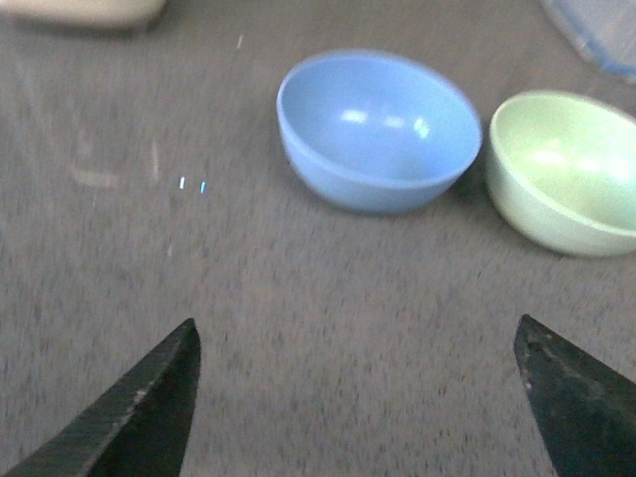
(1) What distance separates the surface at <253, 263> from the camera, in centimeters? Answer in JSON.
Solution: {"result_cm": 27.6}
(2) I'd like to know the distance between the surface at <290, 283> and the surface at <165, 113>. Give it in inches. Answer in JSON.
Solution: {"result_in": 7.0}
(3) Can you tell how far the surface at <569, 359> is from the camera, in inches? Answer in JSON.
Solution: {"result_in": 3.4}
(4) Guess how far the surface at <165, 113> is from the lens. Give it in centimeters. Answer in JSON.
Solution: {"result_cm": 35.0}
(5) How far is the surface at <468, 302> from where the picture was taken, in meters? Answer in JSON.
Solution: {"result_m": 0.286}
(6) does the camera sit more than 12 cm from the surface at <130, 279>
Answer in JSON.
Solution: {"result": true}
